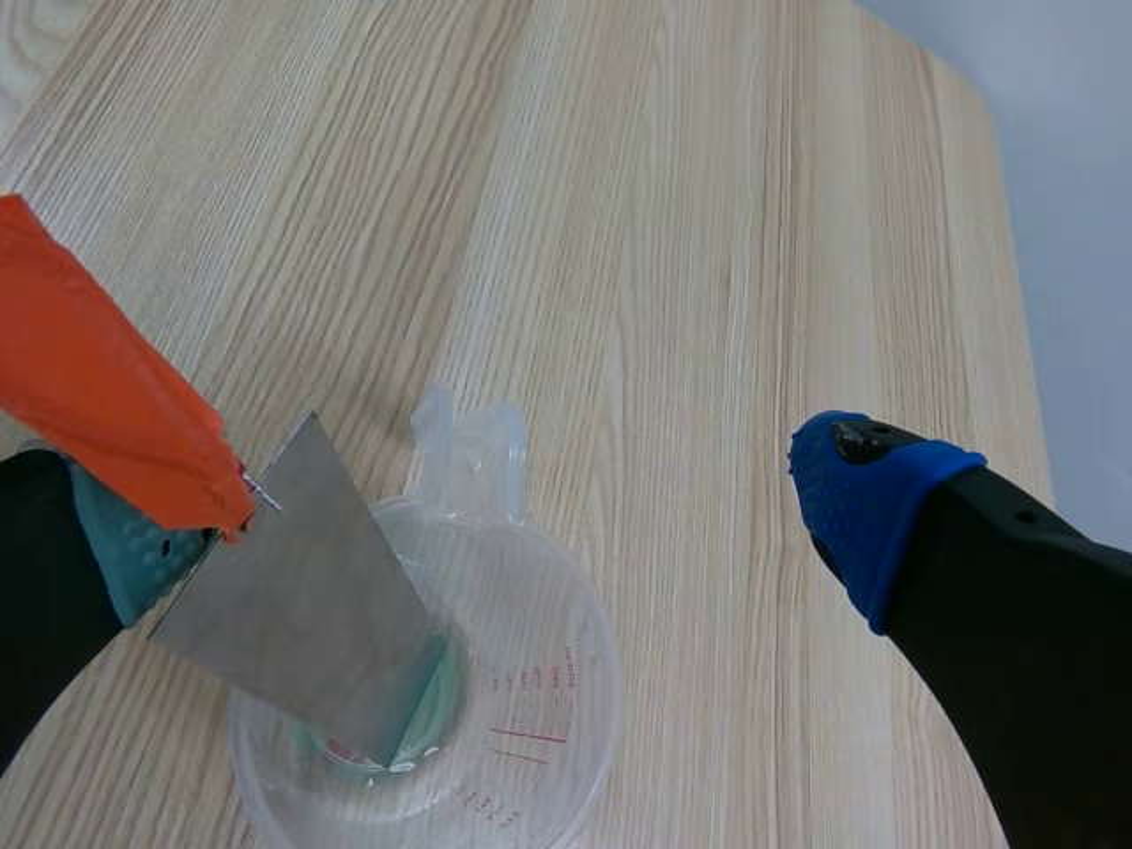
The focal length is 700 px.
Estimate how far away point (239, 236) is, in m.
0.271
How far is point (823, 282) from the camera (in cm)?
41.3
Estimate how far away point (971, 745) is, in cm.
8.0
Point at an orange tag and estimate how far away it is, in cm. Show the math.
Location: (84, 381)
Edge pixels: (41, 434), (144, 340)
Size in the image = sqrt((144 - 41)^2 + (434 - 340)^2) = 139 px
Actual size: about 1.4 cm
Depth = focal length * actual size / size in the image = 700 * 1.4 / 139 = 7.1 cm
